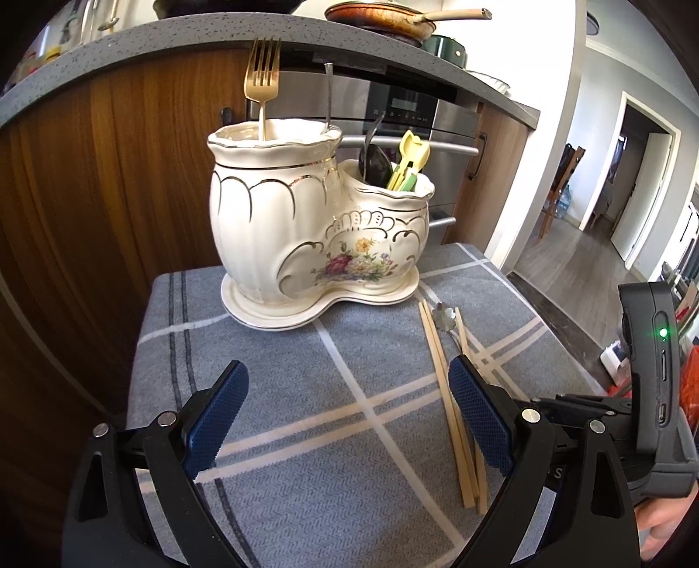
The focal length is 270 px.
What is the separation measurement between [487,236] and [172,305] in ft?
3.84

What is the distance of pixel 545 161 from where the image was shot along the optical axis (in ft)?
2.46

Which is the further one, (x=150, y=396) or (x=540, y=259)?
(x=540, y=259)

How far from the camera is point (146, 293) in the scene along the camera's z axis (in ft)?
1.14

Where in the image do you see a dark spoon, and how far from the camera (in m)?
(375, 164), 0.216 m

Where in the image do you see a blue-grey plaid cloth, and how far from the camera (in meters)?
(306, 393), 0.181 meters

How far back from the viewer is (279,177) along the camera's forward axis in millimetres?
130

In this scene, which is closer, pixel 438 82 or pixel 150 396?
pixel 150 396

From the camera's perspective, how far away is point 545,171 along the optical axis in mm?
791

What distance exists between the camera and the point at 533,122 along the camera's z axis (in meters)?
0.69

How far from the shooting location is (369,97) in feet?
1.23

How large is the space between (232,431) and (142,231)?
0.31 metres

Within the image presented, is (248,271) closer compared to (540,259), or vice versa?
(248,271)

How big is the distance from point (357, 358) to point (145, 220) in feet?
1.10

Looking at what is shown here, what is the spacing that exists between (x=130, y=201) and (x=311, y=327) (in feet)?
0.99

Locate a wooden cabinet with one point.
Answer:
[109, 175]

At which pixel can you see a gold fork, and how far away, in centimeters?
(262, 83), 15.4 centimeters

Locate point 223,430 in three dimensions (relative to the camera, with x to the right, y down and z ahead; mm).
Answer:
(-45, 51, 80)

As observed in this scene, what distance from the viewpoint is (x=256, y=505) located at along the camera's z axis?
0.12 meters

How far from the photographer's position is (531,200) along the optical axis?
0.87 meters

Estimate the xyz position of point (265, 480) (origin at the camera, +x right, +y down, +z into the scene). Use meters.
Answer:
(-0.052, 0.118, 0.129)

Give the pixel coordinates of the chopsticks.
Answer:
(450,402)

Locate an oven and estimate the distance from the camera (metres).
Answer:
(420, 118), 0.462 metres
